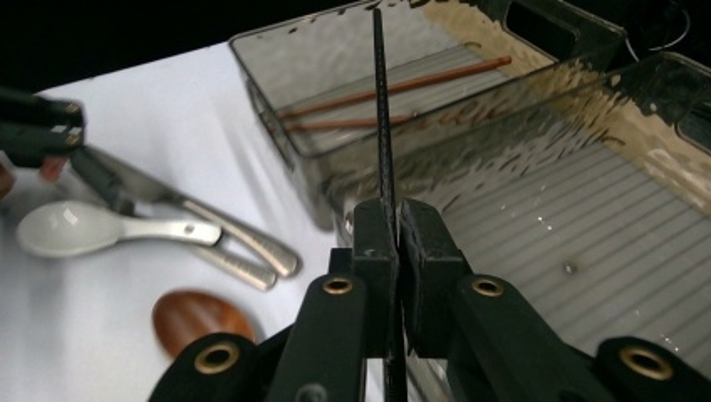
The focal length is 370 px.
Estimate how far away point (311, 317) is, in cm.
6.0
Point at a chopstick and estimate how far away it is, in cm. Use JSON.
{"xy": [440, 77], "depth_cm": 35.3}
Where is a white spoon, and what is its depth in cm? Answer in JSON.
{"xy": [69, 228], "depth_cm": 25.3}
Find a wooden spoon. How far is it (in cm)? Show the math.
Pixel: (193, 314)
Endpoints: (155, 328), (239, 310)
Span in pixels = √((239 - 155)² + (328 - 310)²) = 86 px
True span ≈ 4.6 cm
Depth = focal length × true span / span in pixels = 370 × 4.6 / 86 = 19.8 cm
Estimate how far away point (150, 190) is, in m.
0.286
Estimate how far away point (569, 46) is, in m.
0.311
